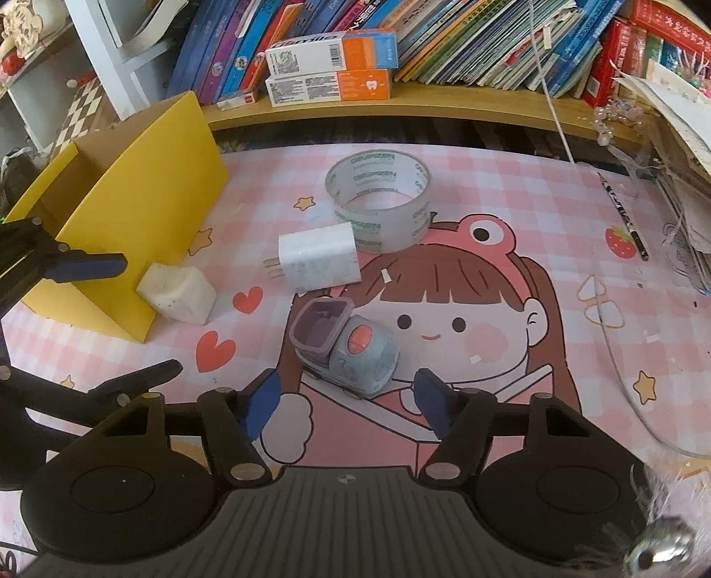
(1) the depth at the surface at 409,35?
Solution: 11.5 in
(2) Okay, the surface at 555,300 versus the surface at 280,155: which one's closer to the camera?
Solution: The surface at 555,300
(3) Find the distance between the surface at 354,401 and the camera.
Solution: 7.6 in
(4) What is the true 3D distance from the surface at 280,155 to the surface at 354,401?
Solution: 11.4 in
